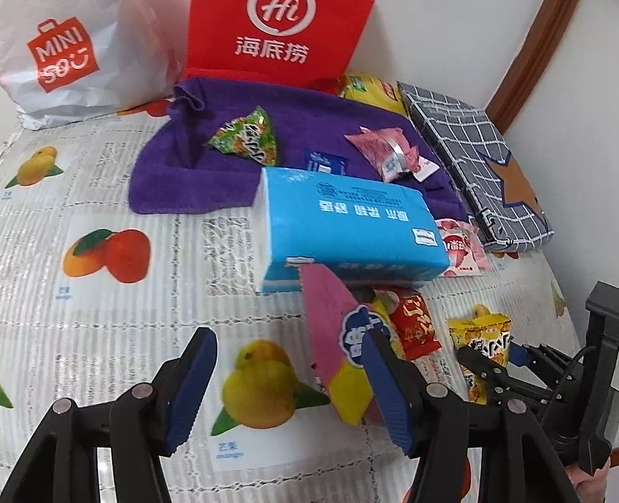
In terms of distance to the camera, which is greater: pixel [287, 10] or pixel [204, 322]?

pixel [287, 10]

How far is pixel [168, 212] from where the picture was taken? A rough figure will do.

24 cm

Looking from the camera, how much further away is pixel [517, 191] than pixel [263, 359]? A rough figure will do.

24 cm

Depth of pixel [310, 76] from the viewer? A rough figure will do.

36 cm

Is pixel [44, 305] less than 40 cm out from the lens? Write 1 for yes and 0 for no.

1

